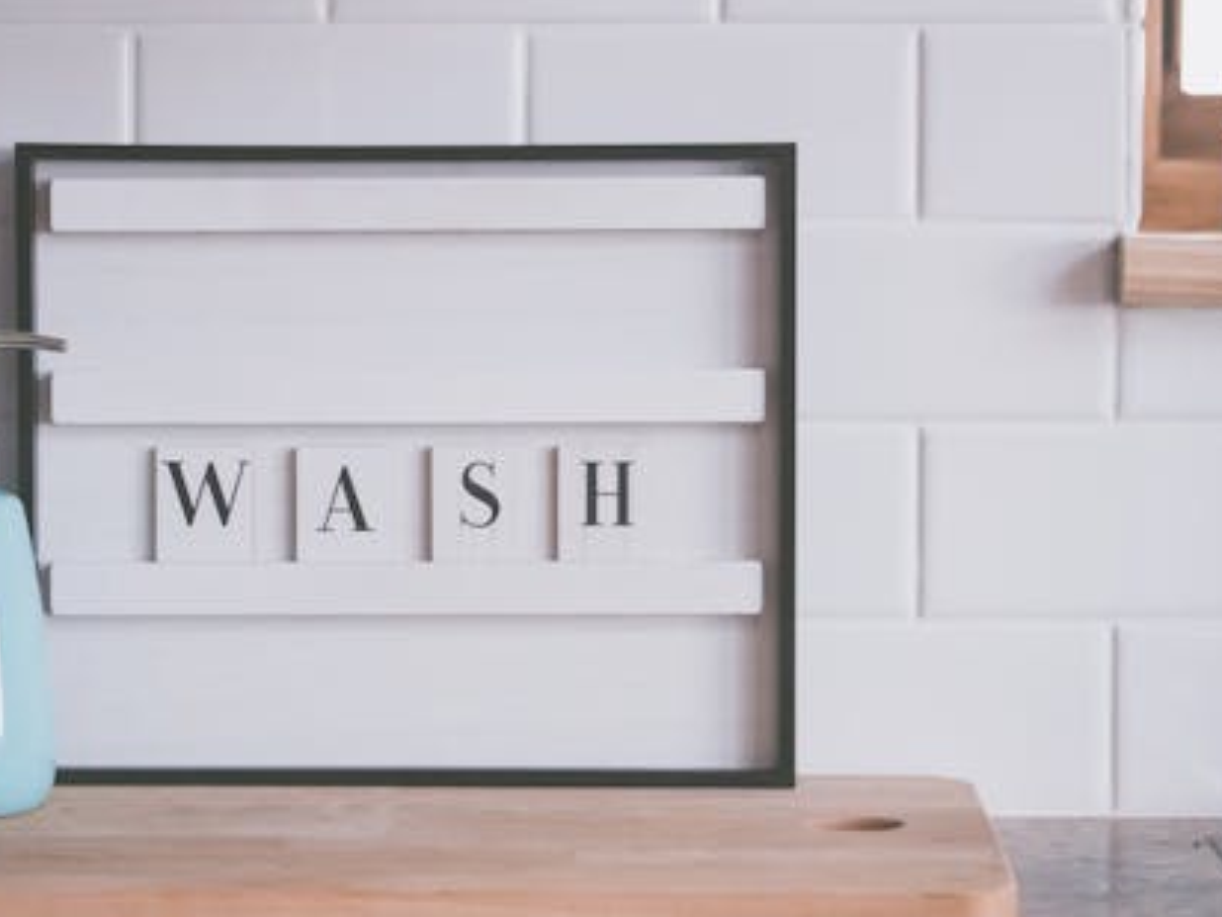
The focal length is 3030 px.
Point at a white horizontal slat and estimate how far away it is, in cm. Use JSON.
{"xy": [410, 206], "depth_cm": 118.0}
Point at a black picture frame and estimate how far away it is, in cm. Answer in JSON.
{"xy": [476, 155], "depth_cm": 117.8}
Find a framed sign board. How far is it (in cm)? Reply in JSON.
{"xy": [413, 461], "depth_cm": 118.4}
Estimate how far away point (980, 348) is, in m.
1.192
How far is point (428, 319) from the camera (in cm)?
118.6
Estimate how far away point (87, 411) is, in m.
1.178
